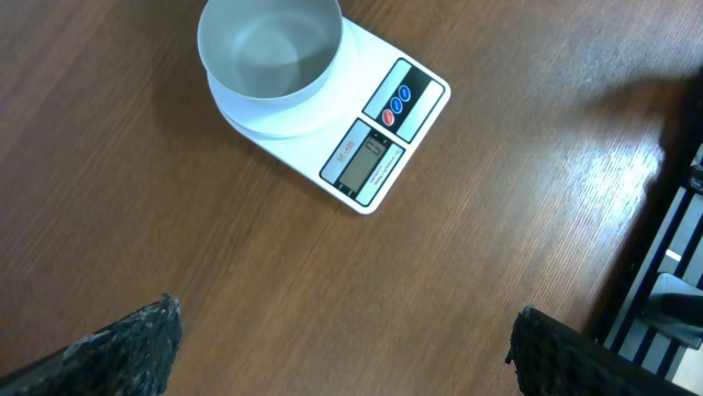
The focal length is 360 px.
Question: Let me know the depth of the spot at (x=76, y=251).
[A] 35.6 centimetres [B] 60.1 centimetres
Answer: [A] 35.6 centimetres

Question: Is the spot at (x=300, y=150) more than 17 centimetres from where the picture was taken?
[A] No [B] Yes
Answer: [B] Yes

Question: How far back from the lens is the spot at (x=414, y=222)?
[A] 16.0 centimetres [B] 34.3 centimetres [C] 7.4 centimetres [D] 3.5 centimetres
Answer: [B] 34.3 centimetres

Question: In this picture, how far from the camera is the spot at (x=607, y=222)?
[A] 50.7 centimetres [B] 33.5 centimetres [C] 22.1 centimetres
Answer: [B] 33.5 centimetres

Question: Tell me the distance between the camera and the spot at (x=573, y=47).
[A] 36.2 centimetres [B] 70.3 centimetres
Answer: [A] 36.2 centimetres

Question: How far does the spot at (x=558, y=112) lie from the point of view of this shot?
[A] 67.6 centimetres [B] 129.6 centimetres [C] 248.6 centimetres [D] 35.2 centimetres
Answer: [D] 35.2 centimetres

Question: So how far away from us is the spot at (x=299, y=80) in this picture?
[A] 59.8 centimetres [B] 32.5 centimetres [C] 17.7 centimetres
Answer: [B] 32.5 centimetres

